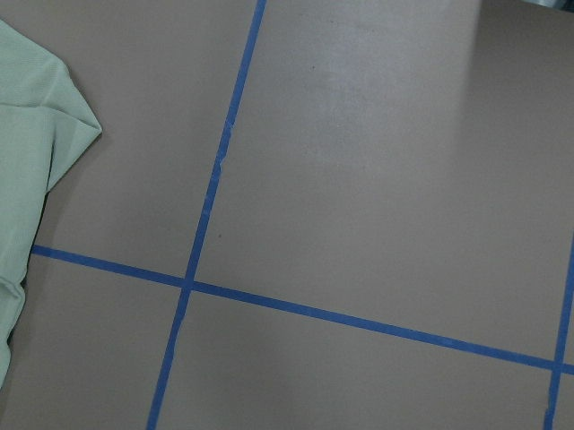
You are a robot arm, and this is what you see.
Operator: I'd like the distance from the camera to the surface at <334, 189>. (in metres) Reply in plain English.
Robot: It's 0.451 m away.
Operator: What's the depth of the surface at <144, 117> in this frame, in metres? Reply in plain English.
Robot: Maybe 0.456 m.
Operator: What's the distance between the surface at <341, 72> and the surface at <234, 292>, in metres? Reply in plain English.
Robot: Somewhere around 0.271 m.
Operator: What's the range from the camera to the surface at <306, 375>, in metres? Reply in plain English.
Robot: The surface at <306, 375> sits about 0.429 m away.
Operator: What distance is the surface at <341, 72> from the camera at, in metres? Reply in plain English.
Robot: Estimated at 0.466 m.
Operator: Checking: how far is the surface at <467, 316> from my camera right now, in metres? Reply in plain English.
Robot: It's about 0.439 m away.
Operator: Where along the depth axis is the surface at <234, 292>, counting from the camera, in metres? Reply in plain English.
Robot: 0.437 m, roughly.
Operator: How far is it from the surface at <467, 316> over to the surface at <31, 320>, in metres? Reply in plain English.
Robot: Best guess: 0.457 m.
